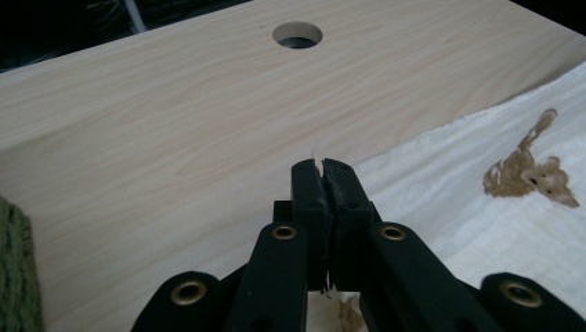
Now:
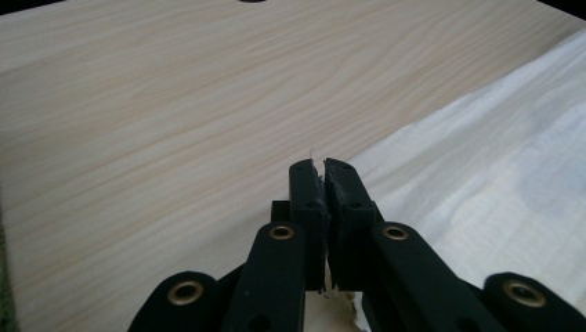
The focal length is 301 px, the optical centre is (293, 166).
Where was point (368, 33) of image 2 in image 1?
[428, 93]
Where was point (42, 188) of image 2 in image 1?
[87, 294]
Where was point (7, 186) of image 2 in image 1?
[50, 289]
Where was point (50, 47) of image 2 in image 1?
[89, 104]
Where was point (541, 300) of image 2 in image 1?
on the gripper
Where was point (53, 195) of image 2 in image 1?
[99, 305]
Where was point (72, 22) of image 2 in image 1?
[111, 72]
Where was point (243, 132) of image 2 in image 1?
hidden
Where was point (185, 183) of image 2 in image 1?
hidden
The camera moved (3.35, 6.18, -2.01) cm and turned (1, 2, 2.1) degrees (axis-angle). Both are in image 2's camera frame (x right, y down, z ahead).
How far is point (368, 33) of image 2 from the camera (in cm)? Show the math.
In image 1: (428, 93)
Lens distortion: small
With the camera's turn undone = (428, 93) rotated by (-1, -2, -2.1) degrees = (412, 95)
Shift in y = 95 - 33 = 62 px
Pixels from centre = 95 - 166 = -71 px
Depth = (focal length * move down - pixels from centre * move ahead) / shift = (301 * 6.18 - (-71) * (-2.01)) / 62 = (1860.18 - 142.71) / 62 = 1717.47 / 62 = 27.7 cm
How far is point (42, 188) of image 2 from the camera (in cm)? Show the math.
In image 1: (87, 294)
Lens distortion: small
With the camera's turn undone = (87, 294) rotated by (-1, -2, -2.1) degrees = (75, 311)
Shift in y = 311 - 188 = 123 px
Pixels from centre = 311 - 166 = 145 px
Depth = (focal length * move down - pixels from centre * move ahead) / shift = (301 * 6.18 - 145 * (-2.01)) / 123 = (1860.18 - (-291.45)) / 123 = 2151.63 / 123 = 17.5 cm
